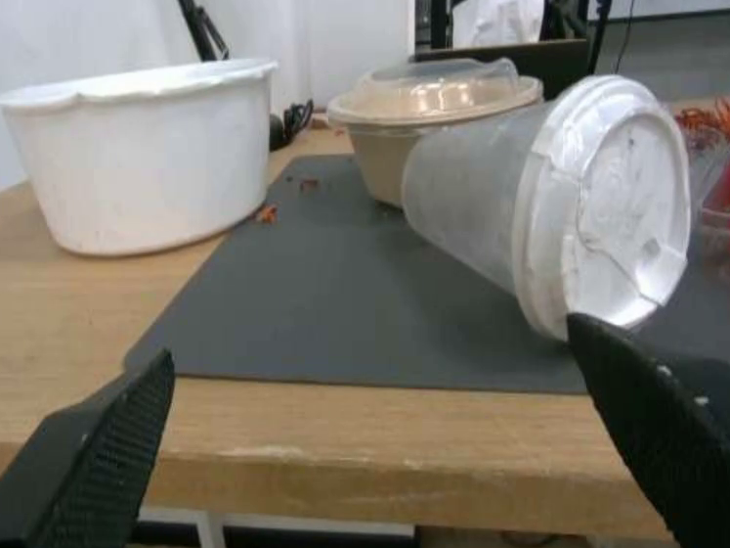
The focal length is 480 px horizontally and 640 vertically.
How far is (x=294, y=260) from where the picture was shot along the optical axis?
1.112 feet

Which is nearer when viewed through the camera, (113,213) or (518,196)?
(518,196)

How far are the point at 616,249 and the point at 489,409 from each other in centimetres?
7.2

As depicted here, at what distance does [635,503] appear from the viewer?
0.174m

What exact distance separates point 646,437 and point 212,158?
0.328 metres

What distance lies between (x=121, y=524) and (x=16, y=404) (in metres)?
0.195

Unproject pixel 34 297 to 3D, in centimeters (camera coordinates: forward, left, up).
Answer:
(31.8, 23.5, -1.2)

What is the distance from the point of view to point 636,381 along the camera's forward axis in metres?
0.096

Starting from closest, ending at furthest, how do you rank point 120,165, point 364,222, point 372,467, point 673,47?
point 372,467
point 120,165
point 364,222
point 673,47

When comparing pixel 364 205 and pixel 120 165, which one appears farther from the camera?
pixel 364 205

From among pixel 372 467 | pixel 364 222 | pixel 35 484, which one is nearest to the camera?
pixel 35 484

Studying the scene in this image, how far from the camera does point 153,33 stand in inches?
30.21

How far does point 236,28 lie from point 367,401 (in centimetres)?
67.9

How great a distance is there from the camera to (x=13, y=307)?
31.0 cm

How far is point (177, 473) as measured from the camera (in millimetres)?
196

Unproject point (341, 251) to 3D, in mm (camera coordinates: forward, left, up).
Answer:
(346, 17, 12)

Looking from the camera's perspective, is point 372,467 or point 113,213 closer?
point 372,467

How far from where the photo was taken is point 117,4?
75.7 centimetres

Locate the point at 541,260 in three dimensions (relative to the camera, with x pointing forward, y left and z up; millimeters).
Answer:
(196, -70, 4)

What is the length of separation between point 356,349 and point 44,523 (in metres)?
0.185

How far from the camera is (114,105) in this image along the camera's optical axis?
30.7 cm

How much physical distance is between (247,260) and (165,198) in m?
0.073

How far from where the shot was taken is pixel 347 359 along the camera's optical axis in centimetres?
23.6
